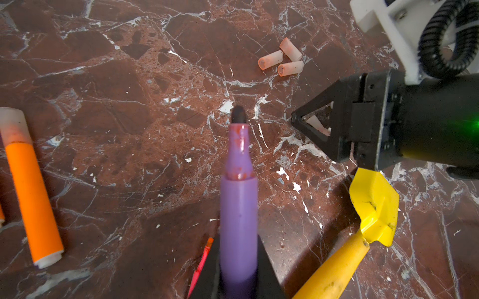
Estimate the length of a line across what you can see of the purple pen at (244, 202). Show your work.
Actual size ≈ 1.4 cm
Edge pixels: (220, 202), (257, 202)
Size in the image = 257 - 220 = 37 px
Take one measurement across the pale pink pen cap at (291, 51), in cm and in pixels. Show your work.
Actual size ≈ 3.8 cm
Edge pixels: (282, 41), (299, 60)
Size in the image = √((299 - 282)² + (60 - 41)²) = 25 px
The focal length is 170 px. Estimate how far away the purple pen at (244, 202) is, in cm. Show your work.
Distance from the camera = focal length · actual size / size in the image = 170 · 1.4 / 37 = 6.4 cm
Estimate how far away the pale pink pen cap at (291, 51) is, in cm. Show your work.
Distance from the camera = focal length · actual size / size in the image = 170 · 3.8 / 25 = 25.8 cm
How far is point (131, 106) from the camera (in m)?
0.185
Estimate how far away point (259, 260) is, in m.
0.074
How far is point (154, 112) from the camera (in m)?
0.189
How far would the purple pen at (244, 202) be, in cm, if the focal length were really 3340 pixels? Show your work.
Distance from the camera = focal length · actual size / size in the image = 3340 · 1.4 / 37 = 126.4 cm
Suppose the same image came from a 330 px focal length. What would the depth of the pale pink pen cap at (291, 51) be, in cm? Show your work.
Distance from the camera = focal length · actual size / size in the image = 330 · 3.8 / 25 = 50.2 cm
